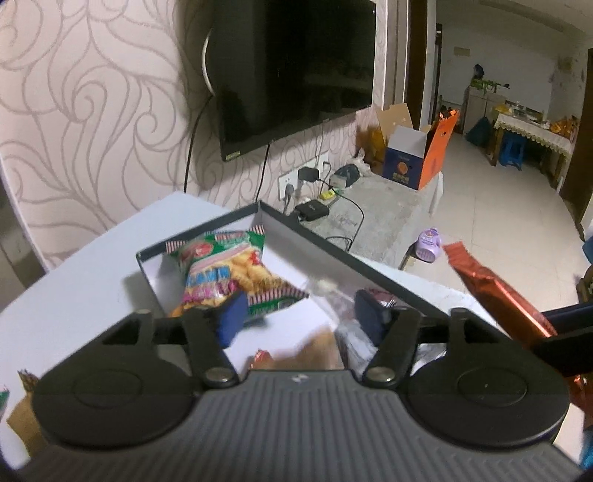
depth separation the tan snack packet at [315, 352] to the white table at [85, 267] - 7.8cm
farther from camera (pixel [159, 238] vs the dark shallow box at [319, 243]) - Pixel [159, 238]
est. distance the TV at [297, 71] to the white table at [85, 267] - 68.9cm
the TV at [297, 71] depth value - 67.7cm
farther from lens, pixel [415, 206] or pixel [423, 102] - Pixel [423, 102]
